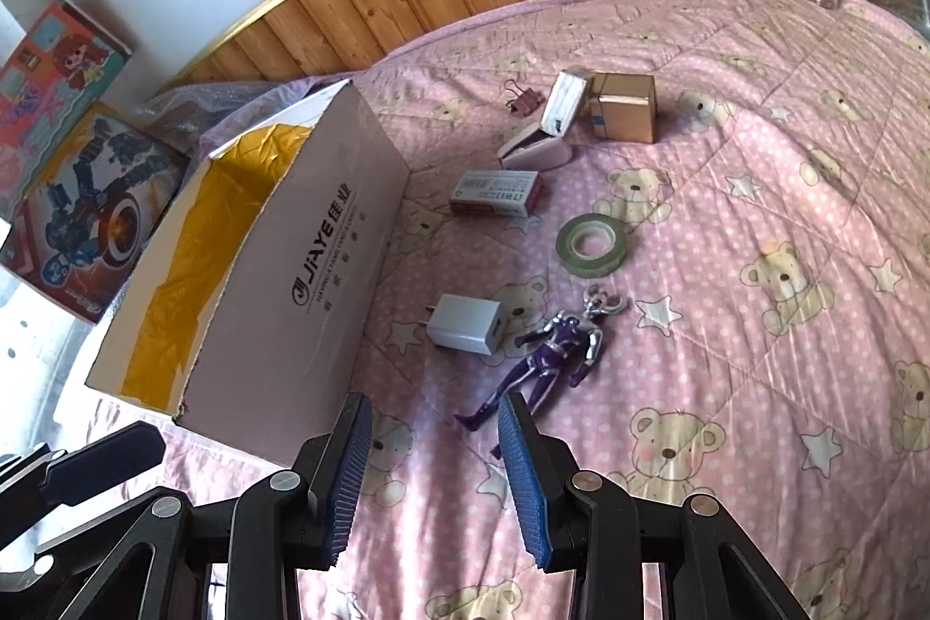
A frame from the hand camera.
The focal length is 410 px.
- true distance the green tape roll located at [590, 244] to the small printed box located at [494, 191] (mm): 89
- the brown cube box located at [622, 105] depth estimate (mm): 264
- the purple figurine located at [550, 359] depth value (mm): 217
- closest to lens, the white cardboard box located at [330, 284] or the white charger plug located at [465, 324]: white charger plug
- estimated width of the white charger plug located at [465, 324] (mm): 47
